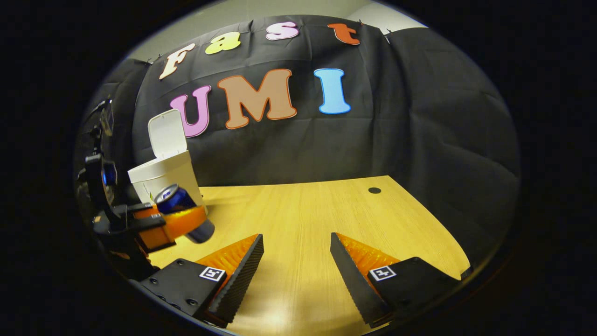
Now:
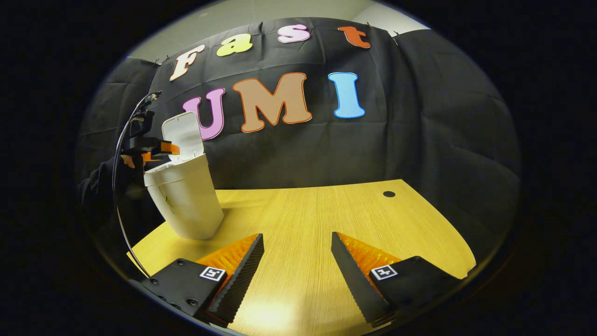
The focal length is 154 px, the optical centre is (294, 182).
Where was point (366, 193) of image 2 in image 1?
[351, 189]
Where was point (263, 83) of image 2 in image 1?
[248, 80]
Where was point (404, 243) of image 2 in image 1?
[388, 240]
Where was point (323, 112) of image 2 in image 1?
[308, 108]
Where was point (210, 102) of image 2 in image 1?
[196, 99]
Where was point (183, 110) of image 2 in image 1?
[169, 108]
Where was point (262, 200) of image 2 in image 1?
[246, 197]
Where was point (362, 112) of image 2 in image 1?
[347, 107]
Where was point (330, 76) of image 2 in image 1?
[316, 72]
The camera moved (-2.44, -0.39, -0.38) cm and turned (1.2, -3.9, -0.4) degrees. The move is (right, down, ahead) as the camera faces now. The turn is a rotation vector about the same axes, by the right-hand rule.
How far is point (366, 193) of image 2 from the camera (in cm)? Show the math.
Same point in image 1: (351, 189)
Lens distortion: too large to triangulate
Depth ≈ 56.3 cm
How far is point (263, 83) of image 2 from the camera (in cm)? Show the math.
Same point in image 1: (248, 80)
Lens distortion: too large to triangulate
Depth ≈ 56.2 cm
